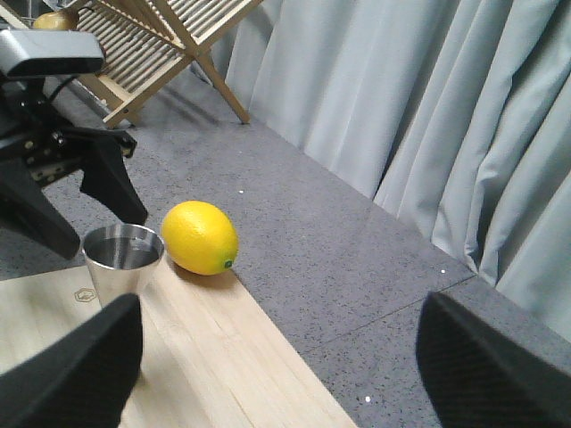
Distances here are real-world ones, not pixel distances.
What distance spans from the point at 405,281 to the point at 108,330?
49.9cm

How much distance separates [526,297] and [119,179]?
1.678ft

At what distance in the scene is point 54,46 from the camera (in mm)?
295

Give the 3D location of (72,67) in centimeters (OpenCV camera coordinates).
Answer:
(-15.1, -9.6, 30.8)

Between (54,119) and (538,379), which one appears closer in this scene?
(538,379)

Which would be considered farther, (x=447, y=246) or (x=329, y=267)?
(x=447, y=246)

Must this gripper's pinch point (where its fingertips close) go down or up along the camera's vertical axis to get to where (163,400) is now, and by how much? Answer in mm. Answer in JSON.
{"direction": "down", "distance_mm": 107}

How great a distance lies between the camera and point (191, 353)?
0.35 m

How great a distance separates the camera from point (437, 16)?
2.075ft

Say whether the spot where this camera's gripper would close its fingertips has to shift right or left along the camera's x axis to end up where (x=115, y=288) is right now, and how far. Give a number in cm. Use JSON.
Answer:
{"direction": "left", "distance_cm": 9.8}

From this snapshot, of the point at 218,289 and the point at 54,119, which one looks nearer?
the point at 54,119

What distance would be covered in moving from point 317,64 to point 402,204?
1.011 ft

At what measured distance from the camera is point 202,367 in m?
0.34

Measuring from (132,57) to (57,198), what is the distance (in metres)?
0.39

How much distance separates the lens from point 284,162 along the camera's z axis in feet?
2.55

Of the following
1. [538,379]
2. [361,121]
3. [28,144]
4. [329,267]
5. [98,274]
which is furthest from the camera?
[361,121]

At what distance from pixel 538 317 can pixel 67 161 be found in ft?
1.85

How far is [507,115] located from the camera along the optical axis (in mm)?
535

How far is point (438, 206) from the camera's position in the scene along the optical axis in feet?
2.17

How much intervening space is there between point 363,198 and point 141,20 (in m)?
0.51

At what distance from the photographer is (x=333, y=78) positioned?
31.60 inches

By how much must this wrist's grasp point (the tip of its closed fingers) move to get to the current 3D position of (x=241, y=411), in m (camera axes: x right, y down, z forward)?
(-0.035, 0.118, 0.201)

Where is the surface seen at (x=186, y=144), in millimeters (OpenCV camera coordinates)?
(-172, -101, 739)

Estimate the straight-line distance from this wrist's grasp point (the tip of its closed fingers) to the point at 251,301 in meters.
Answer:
0.31

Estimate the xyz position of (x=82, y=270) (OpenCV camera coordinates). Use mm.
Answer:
(-187, 60, 399)

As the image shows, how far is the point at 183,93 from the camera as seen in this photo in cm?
97.1

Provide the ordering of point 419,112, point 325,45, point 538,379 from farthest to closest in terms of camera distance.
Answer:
point 325,45
point 419,112
point 538,379
